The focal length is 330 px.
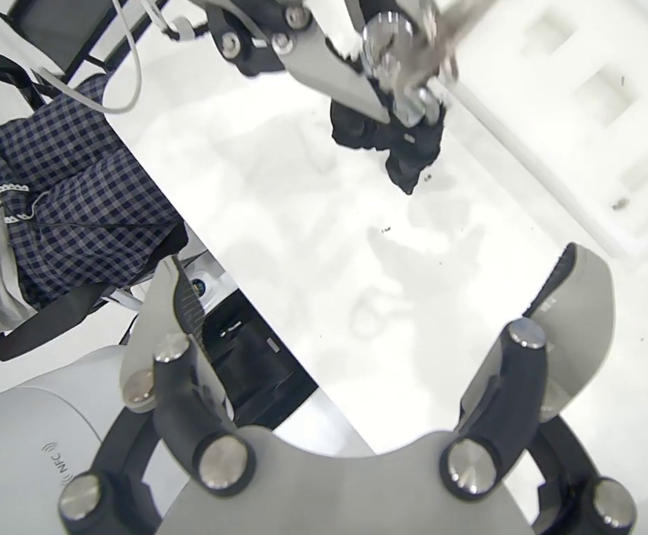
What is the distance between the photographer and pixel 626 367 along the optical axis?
336mm

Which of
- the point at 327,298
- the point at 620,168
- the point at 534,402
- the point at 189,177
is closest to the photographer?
the point at 534,402

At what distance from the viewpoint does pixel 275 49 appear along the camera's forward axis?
0.126m

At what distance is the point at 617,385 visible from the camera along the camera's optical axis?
0.341 m

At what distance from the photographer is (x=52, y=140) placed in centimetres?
64.0

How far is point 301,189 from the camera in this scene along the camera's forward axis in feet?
1.444

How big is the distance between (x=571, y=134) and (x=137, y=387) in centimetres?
41.4

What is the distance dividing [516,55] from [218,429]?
1.388ft

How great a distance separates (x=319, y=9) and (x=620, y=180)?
420 mm

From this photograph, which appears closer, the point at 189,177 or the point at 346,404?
the point at 346,404

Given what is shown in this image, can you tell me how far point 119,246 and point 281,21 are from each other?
63.8 centimetres

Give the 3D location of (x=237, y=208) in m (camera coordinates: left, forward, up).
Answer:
(0.123, 0.475, 0.083)

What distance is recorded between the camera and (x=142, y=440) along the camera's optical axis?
0.080 meters

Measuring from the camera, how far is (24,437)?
30.0cm

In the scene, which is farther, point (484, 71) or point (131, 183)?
point (131, 183)

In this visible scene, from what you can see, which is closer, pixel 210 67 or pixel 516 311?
pixel 516 311

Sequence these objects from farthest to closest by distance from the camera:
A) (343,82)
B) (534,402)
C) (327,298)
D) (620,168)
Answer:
(327,298), (620,168), (343,82), (534,402)

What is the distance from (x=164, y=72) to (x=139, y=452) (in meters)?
0.566

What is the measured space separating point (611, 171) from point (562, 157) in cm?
5.2

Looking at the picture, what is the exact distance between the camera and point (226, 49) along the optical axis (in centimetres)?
13.3

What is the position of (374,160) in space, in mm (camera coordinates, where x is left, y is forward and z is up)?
(-62, 406, 135)

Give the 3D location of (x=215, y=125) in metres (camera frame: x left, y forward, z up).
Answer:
(0.157, 0.472, 0.202)

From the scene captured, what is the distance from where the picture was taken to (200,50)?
467 millimetres
